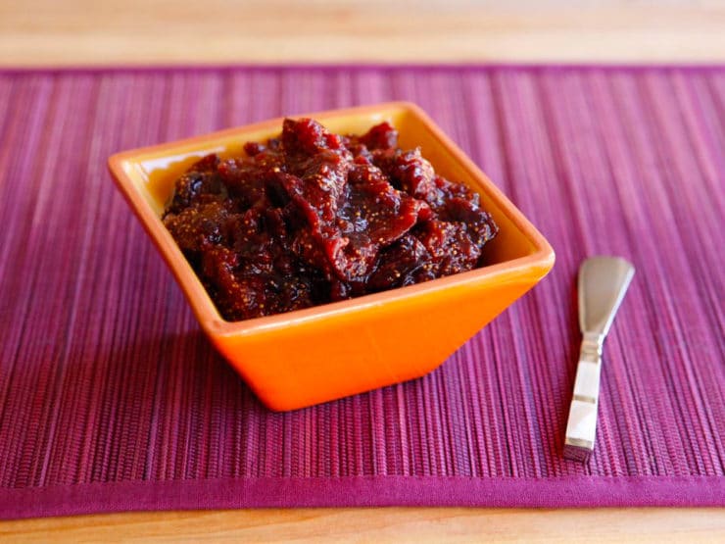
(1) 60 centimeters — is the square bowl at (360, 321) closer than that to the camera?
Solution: Yes
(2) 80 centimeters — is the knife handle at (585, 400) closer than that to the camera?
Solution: Yes
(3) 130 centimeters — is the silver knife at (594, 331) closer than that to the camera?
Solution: Yes
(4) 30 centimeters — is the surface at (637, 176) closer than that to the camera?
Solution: No
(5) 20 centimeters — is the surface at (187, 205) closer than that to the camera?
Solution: No
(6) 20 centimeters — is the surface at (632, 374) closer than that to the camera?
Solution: No
